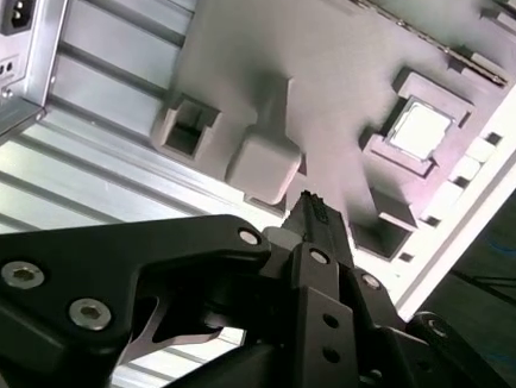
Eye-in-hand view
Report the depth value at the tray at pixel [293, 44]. Maybe 31.9 centimetres.
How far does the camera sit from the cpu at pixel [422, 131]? It's about 33.5 centimetres away.
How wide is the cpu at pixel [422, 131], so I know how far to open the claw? Around 3.5 centimetres, I'd say.
